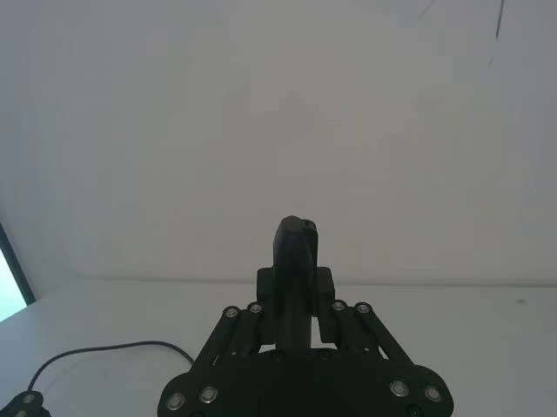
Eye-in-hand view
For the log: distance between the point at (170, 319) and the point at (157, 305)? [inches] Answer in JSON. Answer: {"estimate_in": 2.1}
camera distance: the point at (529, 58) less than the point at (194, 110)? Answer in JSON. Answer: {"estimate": true}
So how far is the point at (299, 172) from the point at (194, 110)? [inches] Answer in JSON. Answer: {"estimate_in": 6.6}
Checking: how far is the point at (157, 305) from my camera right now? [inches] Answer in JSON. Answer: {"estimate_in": 20.0}
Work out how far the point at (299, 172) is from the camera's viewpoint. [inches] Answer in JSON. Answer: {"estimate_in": 18.9}
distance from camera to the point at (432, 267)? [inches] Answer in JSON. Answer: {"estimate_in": 19.6}
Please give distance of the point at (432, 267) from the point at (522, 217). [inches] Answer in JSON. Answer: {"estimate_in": 5.1}
